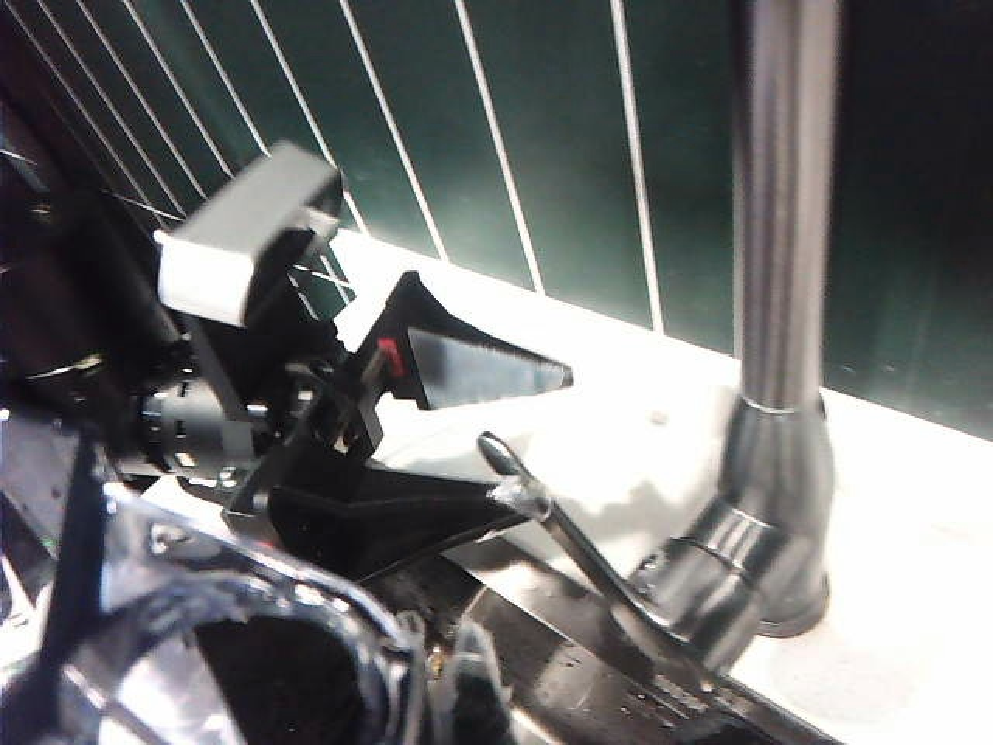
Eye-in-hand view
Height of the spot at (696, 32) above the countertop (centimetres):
20.8
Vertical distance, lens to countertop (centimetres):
32.0
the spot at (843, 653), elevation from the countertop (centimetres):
0.0
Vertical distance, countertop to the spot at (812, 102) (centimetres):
23.9
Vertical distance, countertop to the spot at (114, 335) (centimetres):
18.0
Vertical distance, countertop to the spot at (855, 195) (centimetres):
15.6
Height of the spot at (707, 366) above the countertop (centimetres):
5.0
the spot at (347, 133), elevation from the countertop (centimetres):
13.8
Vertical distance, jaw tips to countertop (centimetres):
23.0
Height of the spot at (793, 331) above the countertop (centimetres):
17.4
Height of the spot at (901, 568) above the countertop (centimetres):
0.0
